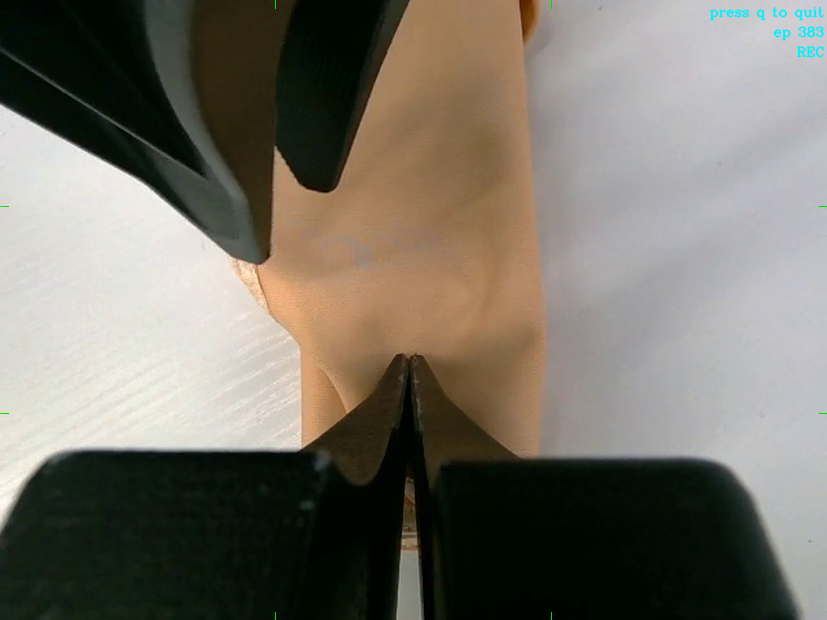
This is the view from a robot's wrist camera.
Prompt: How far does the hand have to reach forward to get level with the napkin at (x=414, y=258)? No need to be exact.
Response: 0.04 m.

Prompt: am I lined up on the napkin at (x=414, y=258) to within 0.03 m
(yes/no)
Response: Yes.

